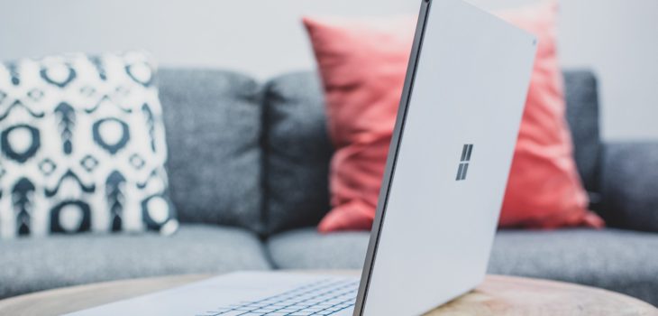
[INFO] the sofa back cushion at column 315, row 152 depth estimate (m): 1.86
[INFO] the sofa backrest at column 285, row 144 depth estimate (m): 1.87
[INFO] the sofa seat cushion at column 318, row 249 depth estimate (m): 1.57
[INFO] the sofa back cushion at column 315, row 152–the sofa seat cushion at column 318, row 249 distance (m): 0.33
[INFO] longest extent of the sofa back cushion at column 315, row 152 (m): 0.60
